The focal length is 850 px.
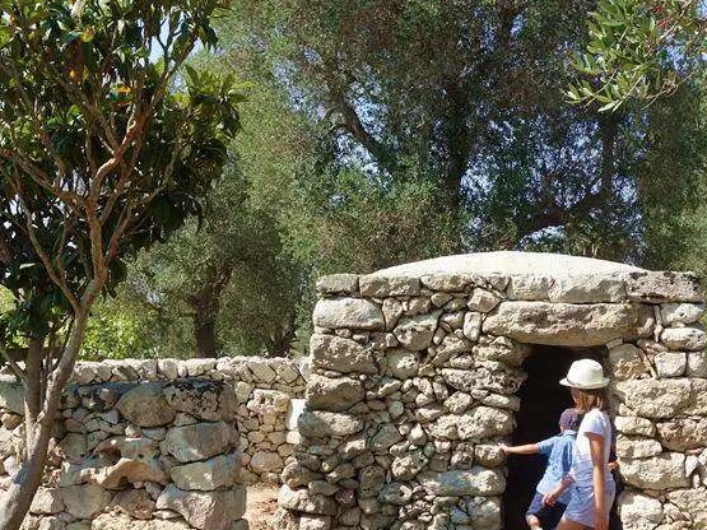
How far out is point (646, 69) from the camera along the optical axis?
4.99 meters

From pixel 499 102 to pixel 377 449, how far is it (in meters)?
9.45

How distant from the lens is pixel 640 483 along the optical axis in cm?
687

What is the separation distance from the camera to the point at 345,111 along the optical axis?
1665 cm

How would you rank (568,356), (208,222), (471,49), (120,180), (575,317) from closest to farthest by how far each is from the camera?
(120,180) → (575,317) → (568,356) → (471,49) → (208,222)

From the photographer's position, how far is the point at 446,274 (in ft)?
24.7

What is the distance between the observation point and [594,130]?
53.1 feet

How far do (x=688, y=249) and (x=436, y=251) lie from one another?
6291 mm

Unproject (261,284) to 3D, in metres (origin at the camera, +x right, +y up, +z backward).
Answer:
(-2.14, -0.47, -19.94)

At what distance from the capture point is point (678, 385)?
688 cm

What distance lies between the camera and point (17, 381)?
20.9 ft

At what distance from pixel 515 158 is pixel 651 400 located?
30.3 feet

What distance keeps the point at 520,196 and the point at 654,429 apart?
29.8 feet

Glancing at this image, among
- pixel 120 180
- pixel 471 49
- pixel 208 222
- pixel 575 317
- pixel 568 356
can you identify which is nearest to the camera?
pixel 120 180

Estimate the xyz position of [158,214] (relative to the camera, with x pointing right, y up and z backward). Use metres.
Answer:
(-1.41, 0.36, -6.22)

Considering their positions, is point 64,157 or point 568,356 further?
point 568,356

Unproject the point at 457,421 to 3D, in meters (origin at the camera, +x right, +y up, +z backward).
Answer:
(0.91, -1.36, -7.32)

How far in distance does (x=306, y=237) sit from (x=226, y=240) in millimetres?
4306

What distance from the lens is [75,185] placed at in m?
6.39

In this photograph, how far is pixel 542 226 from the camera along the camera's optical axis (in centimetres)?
1617

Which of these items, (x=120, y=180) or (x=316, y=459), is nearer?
(x=120, y=180)

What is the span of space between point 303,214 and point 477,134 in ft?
11.4

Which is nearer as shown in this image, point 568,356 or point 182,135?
point 182,135
